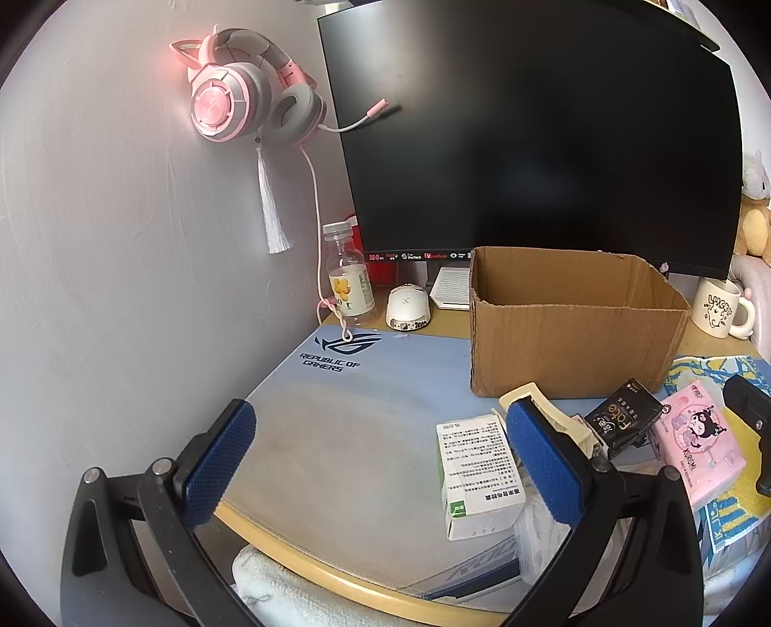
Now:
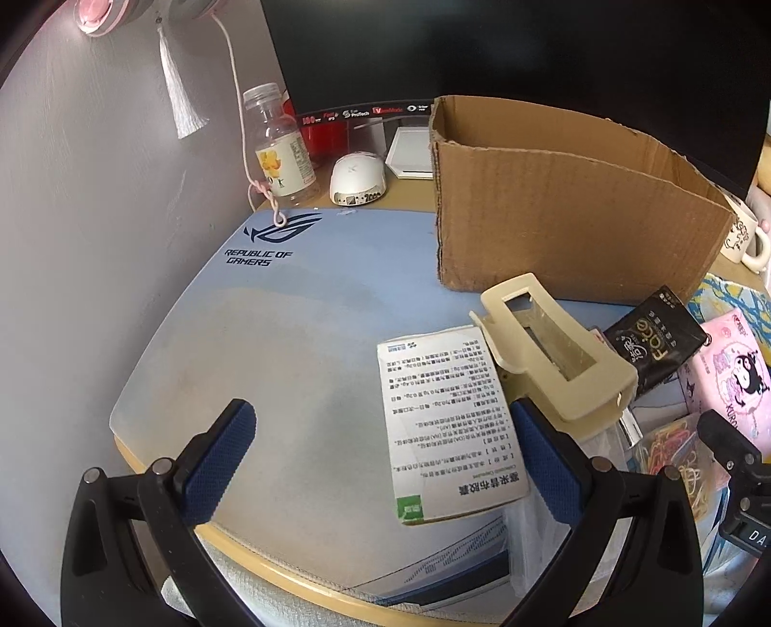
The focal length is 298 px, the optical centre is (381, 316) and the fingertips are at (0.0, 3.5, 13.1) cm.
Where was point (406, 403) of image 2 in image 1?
[454, 455]
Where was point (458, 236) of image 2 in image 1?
[485, 361]
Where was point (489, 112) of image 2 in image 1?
[510, 259]
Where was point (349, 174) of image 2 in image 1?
[403, 304]
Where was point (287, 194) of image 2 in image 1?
[353, 315]
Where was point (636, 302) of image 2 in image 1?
[614, 393]
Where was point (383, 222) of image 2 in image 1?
[430, 346]
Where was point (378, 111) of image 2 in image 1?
[428, 256]
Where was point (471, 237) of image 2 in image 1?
[494, 362]
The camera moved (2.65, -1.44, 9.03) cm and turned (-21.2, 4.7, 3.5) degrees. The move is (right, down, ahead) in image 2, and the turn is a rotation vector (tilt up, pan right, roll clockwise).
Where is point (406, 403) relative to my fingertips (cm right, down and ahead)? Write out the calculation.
Same point in image 1: (454, 455)
Lens distortion: too large to triangulate
Depth ≈ 10.7 cm
Right of the camera = (x − centre x) × depth ÷ focal length = (406 − 381) × 10.7 ÷ 298 = 0.9 cm
Down from the camera = (y − centre y) × depth ÷ focal length = (403 − 316) × 10.7 ÷ 298 = 3.1 cm
From the fingertips = (right, down, depth) − fingertips = (0.9, 3.1, 10.7) − (0.0, 3.5, 13.1) = (0.9, -0.4, -2.4) cm
Between the fingers? yes
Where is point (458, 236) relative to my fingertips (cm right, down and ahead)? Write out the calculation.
Same point in image 1: (485, 361)
Lens distortion: small
With the camera's turn undone = (485, 361) rotated by (21.2, -4.7, -3.5) degrees = (459, 244)
Parallax in y = 244 − 236 = 8 px, too small to triangulate
Depth ≈ 16.1 cm
Right of the camera ≈ 4.3 cm
Down from the camera ≈ -4.6 cm
From the fingertips = (right, down, depth) − fingertips = (4.3, -4.6, 16.1) − (0.0, 3.5, 13.1) = (4.3, -8.1, 3.0) cm
Between the fingers? no
